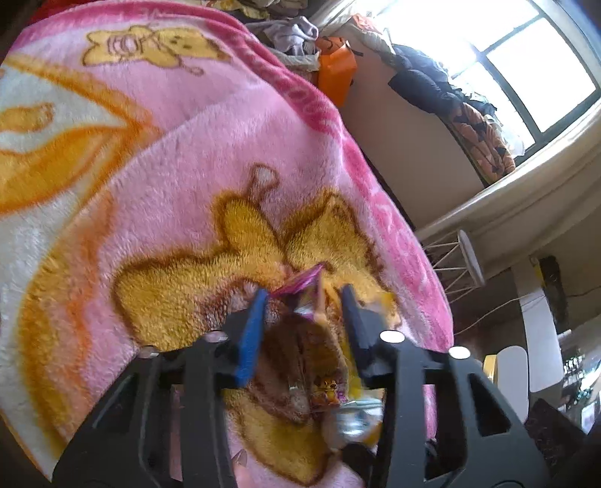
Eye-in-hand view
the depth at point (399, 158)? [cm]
The range from the camera to point (399, 158) is 126.5 cm.
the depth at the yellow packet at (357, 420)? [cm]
The range from the camera to the yellow packet at (357, 420) is 10.1 cm.
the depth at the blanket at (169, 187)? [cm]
The range from the camera to the blanket at (169, 187) is 10.3 cm.
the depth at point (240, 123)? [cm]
The range from the camera to point (240, 123) is 16.1 cm.
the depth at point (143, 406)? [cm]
The range from the camera to point (143, 406) is 4.2 cm.
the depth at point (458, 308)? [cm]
The range from the camera to point (458, 308) is 122.1 cm.
